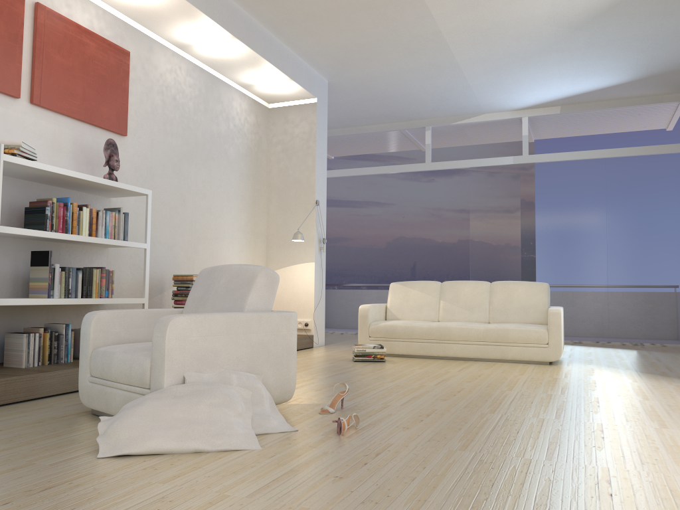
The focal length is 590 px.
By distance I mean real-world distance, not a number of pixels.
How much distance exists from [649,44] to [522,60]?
1.39 m

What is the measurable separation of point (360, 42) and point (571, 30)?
2.32 meters

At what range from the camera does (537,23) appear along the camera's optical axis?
627 cm

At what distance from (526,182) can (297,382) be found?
19.7 ft

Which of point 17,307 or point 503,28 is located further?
point 503,28

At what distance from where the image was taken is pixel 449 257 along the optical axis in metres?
15.2

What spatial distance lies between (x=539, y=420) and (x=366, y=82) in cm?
585

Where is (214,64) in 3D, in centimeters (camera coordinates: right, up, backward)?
(-141, 213, -658)

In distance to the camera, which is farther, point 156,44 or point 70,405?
point 156,44

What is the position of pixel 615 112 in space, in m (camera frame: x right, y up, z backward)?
(4.20, 2.17, -8.99)

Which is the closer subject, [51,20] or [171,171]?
[51,20]

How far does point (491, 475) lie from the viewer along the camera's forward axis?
2.24m

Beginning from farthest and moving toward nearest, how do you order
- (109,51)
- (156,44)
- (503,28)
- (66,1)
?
(503,28) → (156,44) → (109,51) → (66,1)

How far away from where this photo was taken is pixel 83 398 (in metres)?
3.30

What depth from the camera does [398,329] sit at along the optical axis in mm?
6459

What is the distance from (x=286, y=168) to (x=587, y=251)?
461 cm

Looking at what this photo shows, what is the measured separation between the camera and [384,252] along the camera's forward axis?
1471 centimetres

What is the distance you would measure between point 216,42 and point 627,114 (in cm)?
647

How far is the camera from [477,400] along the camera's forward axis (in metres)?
3.83

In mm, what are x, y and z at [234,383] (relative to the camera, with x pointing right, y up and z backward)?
(-529, -646, -2959)

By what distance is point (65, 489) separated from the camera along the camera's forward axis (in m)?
2.03

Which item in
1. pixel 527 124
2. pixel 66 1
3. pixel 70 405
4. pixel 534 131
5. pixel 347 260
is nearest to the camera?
pixel 70 405

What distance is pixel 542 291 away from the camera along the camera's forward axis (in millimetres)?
6539
